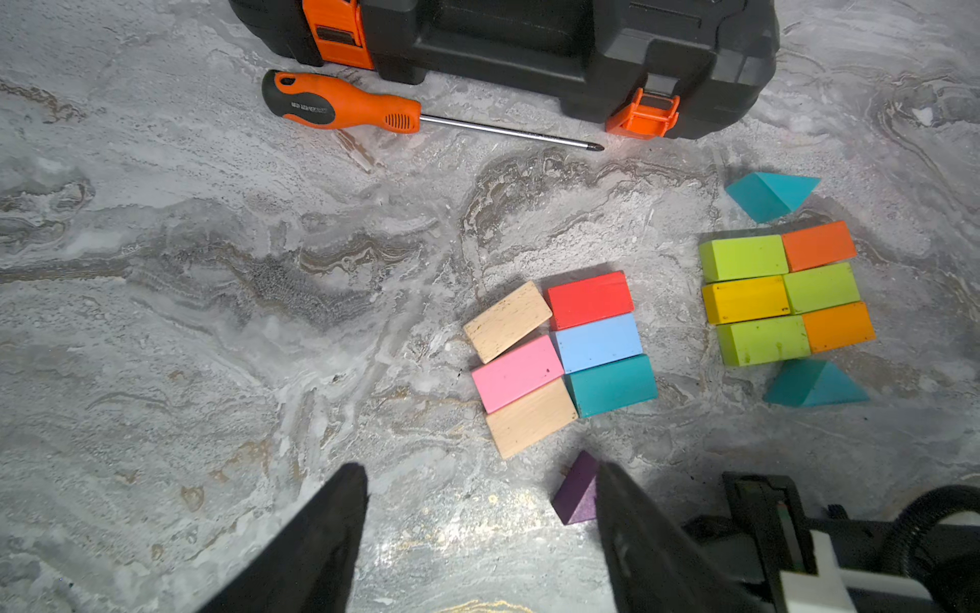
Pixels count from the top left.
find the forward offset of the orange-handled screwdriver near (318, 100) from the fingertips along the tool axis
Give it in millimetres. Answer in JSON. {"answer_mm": 207}
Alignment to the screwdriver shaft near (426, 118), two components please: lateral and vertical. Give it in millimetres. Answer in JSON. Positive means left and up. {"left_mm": 44, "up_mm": 79}
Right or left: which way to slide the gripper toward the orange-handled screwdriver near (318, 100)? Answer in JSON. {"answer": "left"}
